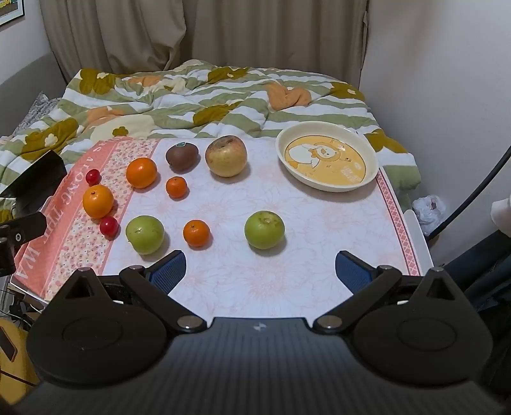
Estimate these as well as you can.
If the robot pushed the yellow-brown apple sideways toward the yellow cartoon, would it push to the left or right, as seen by the camera?
Options: right | left
right
Rotate the picture so its left edge becomes the top. Is the yellow cartoon now below or above the kiwi?
Options: below | above
below
